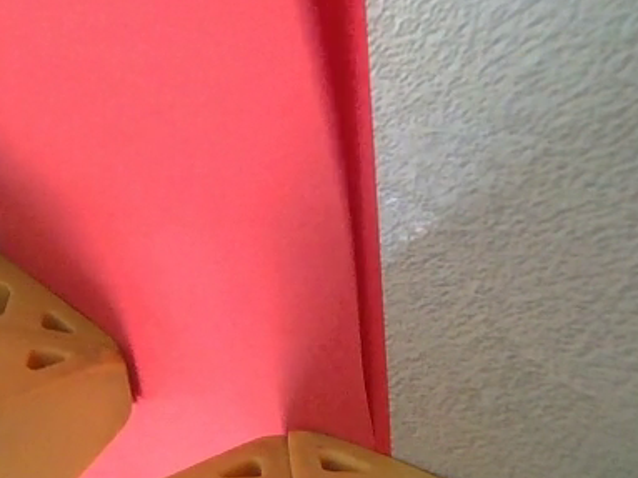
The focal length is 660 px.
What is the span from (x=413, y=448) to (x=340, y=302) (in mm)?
20

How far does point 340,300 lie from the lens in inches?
2.89

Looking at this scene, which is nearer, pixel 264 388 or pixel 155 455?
pixel 264 388

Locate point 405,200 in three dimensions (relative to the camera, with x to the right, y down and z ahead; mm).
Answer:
(8, -4, 62)

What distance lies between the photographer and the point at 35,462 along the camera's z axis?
10.3 centimetres

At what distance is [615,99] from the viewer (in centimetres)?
4.6

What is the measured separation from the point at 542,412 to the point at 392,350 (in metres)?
0.02

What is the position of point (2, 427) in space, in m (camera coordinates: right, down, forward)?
(-0.047, 0.028, 0.096)

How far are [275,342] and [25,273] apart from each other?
0.217 ft

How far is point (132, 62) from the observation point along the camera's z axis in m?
0.08

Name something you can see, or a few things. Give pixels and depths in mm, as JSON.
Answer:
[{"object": "paper", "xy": [137, 80], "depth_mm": 78}]

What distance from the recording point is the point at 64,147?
96 mm

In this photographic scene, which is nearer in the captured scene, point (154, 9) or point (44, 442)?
point (154, 9)

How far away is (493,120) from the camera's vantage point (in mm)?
53

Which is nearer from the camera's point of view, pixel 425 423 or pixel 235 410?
pixel 425 423

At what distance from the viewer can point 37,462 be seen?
10.4 centimetres

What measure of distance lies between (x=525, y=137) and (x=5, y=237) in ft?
0.35

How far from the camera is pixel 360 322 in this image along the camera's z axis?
73 millimetres
